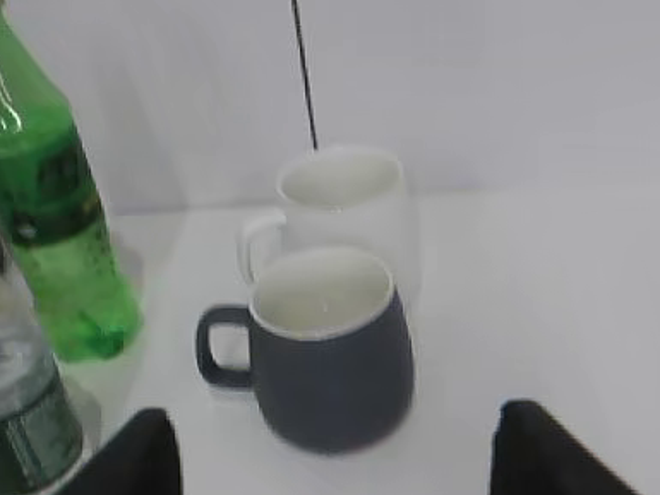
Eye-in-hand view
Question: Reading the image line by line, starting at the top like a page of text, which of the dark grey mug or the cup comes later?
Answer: the dark grey mug

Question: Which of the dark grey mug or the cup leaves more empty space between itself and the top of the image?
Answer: the dark grey mug

